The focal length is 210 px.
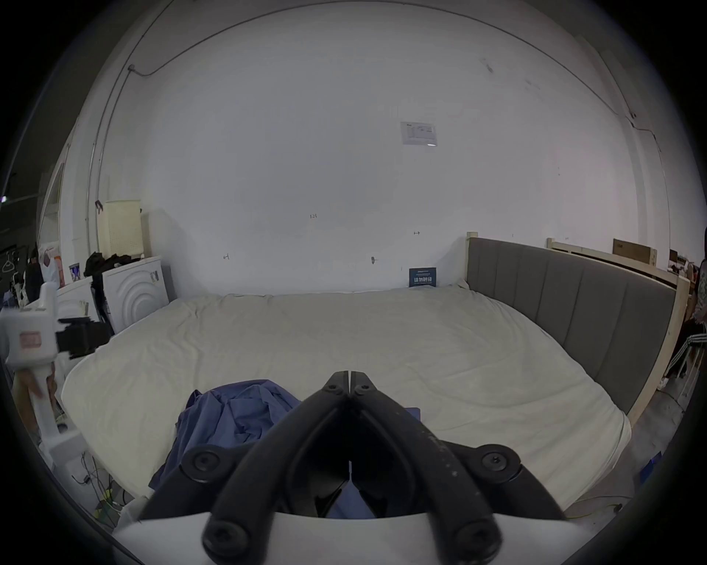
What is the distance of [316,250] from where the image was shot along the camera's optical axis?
4.064 feet

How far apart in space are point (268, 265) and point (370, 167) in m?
0.87

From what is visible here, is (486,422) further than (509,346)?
No

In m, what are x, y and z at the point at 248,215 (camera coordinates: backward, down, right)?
(-1.183, -0.434, -0.671)

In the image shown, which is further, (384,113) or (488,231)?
(488,231)

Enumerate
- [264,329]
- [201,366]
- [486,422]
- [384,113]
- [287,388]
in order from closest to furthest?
1. [486,422]
2. [287,388]
3. [201,366]
4. [264,329]
5. [384,113]

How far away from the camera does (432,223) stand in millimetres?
1189

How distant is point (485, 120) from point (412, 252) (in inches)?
45.14

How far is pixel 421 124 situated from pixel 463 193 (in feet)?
1.72

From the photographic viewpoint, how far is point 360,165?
1.11 meters

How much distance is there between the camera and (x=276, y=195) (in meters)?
1.15

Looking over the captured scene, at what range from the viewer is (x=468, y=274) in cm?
113.2

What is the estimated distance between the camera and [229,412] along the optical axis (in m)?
0.32

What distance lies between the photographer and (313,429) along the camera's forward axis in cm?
6.1

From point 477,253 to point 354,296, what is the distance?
0.73 meters

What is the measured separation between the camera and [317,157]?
3.593ft

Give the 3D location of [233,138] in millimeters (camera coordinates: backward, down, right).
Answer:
(-1037, -981, -814)

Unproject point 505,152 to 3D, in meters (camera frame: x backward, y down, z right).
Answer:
(-1.031, -0.932, 1.073)

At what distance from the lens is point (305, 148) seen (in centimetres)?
107.8

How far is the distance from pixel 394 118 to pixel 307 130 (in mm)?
544

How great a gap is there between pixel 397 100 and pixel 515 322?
4.585ft

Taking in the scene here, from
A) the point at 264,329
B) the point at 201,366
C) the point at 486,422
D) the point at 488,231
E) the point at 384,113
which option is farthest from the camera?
the point at 488,231

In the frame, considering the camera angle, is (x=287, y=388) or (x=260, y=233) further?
(x=260, y=233)
